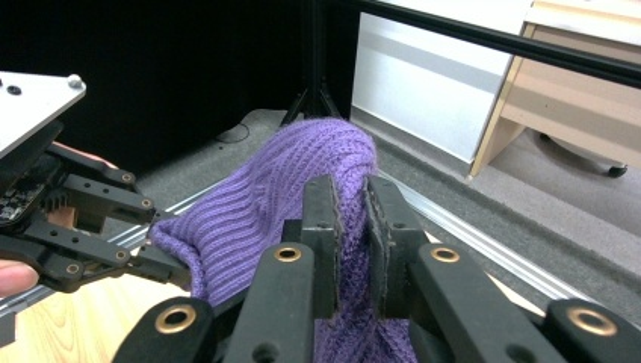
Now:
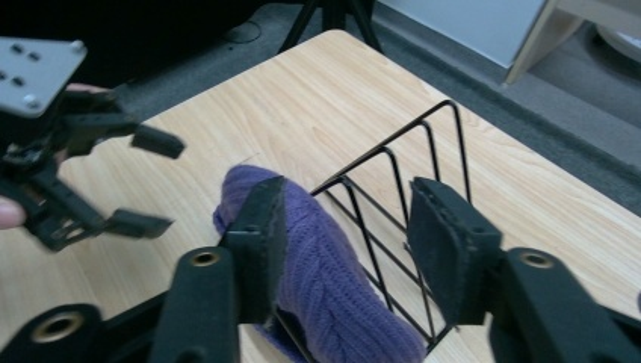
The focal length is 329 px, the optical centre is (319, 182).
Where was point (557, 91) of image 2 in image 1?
[516, 182]
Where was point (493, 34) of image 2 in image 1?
[453, 134]
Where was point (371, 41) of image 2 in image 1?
hidden
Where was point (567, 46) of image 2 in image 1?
[519, 141]
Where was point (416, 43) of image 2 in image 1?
[388, 140]
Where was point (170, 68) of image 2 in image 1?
[163, 167]
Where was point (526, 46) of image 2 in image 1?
[483, 145]
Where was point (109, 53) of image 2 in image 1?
[108, 157]
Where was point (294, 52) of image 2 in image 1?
hidden
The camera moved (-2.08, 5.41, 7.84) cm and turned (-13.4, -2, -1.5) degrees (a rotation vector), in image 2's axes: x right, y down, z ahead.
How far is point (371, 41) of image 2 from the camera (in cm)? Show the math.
In image 1: hidden, so can't triangulate
Depth ≈ 137.5 cm
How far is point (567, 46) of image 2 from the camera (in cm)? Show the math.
In image 1: (519, 141)
Lens distortion: small
With the camera's turn undone = (519, 141) rotated by (13.4, 2, 1.5) degrees = (550, 63)
Disparity in x = 550 − 567 = -17 px
Pixels from centre = 550 − 319 = 231 px
Depth = (focal length × move right − pixels from centre × move ahead) / disparity = (329 × (-2.08) − 231 × 7.84) / (-17) = (-684.32 − 1811.04) / (-17) = -2495.36 / (-17) = 146.8 cm
